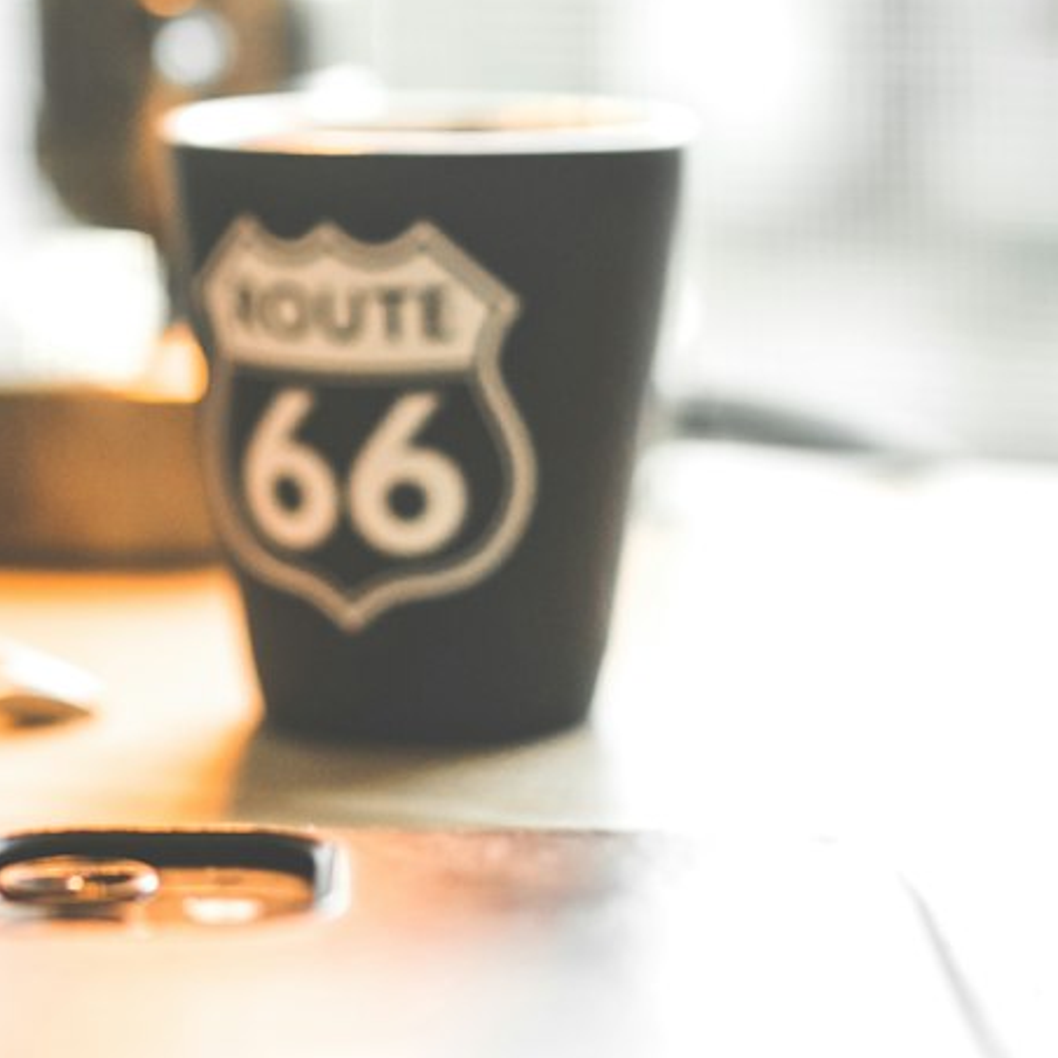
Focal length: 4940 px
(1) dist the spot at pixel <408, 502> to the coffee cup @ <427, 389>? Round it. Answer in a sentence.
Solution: The distance of the spot at pixel <408, 502> from the coffee cup @ <427, 389> is about 1 centimetre.
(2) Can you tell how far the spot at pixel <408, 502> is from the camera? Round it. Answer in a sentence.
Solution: By my estimate, the spot at pixel <408, 502> is 42 centimetres from the camera.
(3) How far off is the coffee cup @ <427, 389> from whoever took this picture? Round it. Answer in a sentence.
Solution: The z-distance from the camera to the coffee cup @ <427, 389> is 41 centimetres.
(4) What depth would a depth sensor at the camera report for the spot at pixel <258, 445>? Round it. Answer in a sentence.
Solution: The camera is separated from the spot at pixel <258, 445> by 43 centimetres.
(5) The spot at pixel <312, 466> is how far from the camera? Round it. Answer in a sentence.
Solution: The distance from the camera to the spot at pixel <312, 466> is 42 centimetres.
